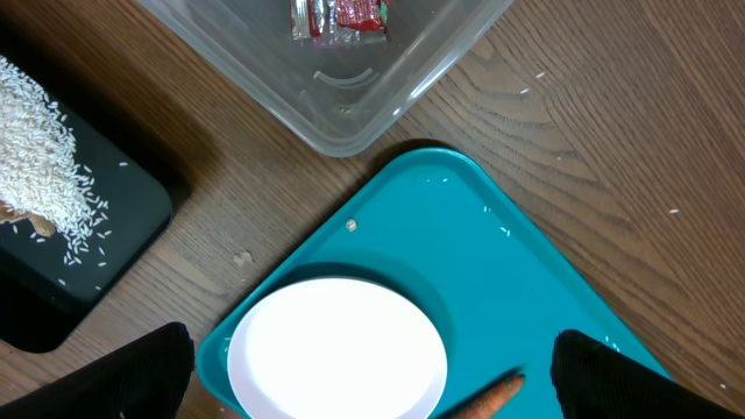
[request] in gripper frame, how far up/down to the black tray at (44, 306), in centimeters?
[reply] 13.5 down
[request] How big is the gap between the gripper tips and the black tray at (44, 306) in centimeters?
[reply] 34.9
